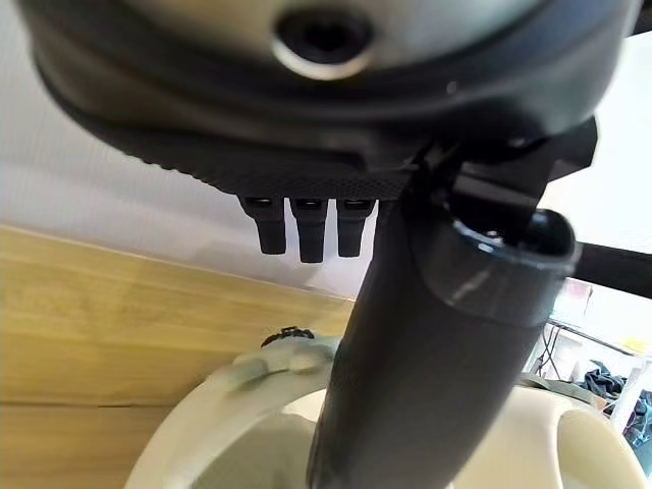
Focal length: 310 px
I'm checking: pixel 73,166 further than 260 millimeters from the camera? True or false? False
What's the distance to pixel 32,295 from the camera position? It's 140 millimeters away.
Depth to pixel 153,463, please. About 110 millimeters.
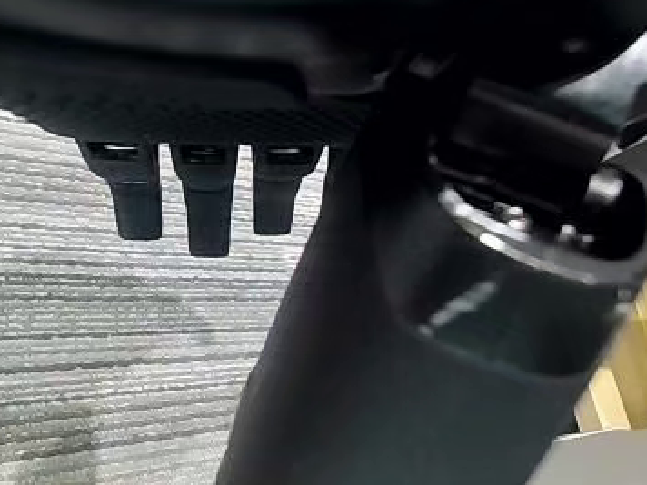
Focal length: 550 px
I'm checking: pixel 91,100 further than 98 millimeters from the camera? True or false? False
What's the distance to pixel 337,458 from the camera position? It's 64 millimeters away.
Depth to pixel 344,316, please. About 61 millimeters.
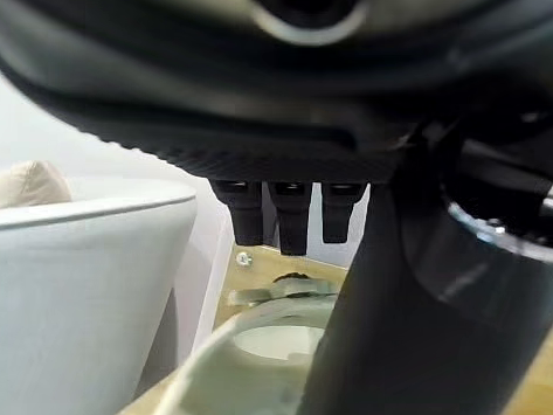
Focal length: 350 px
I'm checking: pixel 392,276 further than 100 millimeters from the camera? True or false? False
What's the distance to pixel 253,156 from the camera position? It's 66 millimeters away.
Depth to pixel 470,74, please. About 46 millimeters.
